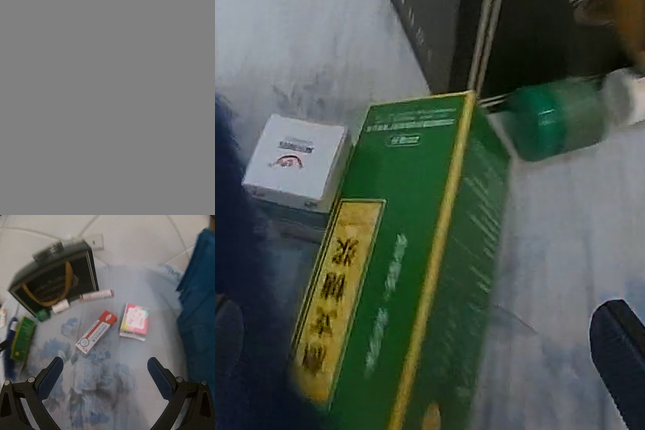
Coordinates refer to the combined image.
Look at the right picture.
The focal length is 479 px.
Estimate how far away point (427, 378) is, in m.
0.150
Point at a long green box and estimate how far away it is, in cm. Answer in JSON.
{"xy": [407, 283], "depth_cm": 16.0}
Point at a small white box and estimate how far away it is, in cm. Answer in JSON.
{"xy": [298, 163], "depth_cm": 18.6}
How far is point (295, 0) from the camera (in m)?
0.313
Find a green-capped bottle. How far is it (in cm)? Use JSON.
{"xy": [577, 109], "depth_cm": 22.9}
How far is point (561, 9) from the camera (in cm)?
20.0
